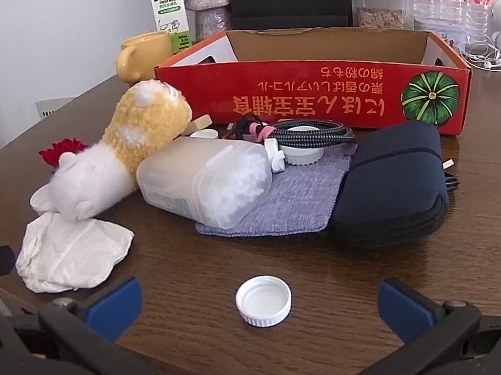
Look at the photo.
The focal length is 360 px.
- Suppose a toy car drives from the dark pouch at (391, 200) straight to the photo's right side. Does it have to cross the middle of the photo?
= no
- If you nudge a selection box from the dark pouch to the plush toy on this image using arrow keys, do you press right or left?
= left
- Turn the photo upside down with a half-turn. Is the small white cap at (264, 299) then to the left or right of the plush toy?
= left
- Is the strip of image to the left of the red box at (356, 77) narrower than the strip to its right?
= no
